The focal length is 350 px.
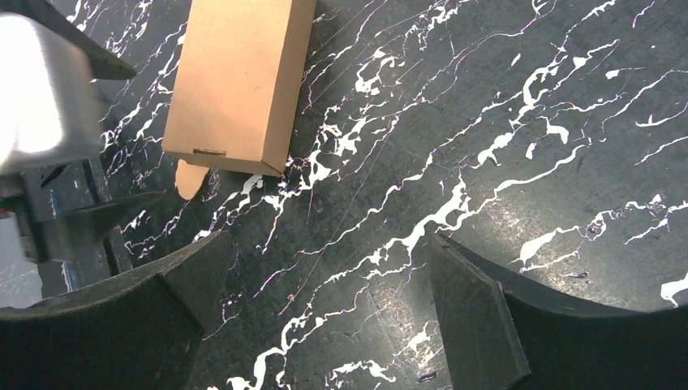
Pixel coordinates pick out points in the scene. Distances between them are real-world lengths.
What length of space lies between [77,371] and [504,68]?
0.28m

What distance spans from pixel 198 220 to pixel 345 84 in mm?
198

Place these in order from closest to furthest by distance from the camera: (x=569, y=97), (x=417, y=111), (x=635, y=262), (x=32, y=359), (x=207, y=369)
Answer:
(x=32, y=359)
(x=635, y=262)
(x=569, y=97)
(x=417, y=111)
(x=207, y=369)

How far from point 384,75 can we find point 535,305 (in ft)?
0.84

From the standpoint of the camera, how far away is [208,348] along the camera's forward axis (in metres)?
0.32

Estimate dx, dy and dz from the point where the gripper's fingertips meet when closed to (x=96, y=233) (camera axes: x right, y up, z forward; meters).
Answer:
(-0.122, -0.001, 0.032)

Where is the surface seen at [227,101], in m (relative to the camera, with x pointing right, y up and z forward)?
(-0.096, 0.080, 0.287)

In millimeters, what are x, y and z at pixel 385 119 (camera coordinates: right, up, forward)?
(33, 65, 287)

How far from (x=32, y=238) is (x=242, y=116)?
155 mm

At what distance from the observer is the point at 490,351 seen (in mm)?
86

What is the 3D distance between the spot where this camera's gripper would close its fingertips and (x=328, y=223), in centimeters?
14.3

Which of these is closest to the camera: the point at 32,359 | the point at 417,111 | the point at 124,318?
the point at 32,359

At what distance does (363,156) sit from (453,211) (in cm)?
8.5

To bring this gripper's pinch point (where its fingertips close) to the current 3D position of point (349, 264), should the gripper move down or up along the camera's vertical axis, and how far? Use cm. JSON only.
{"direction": "down", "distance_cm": 3.4}

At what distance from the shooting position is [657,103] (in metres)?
0.21

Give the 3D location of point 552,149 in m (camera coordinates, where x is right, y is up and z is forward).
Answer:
(0.139, 0.032, 0.232)

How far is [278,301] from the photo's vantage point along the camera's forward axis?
0.981 ft

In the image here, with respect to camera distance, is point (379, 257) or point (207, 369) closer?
point (379, 257)

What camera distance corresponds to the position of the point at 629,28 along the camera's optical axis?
22.6 cm

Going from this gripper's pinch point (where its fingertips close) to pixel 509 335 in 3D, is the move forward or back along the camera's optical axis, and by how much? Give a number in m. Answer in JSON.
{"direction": "back", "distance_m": 0.073}

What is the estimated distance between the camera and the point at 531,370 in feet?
0.22

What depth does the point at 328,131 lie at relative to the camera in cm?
30.8

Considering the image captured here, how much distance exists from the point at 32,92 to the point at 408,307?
0.23 m

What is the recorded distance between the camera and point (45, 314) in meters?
0.06

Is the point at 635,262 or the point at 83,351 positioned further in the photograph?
the point at 635,262

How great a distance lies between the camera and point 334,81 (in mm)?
315

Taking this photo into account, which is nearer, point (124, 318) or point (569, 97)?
point (124, 318)
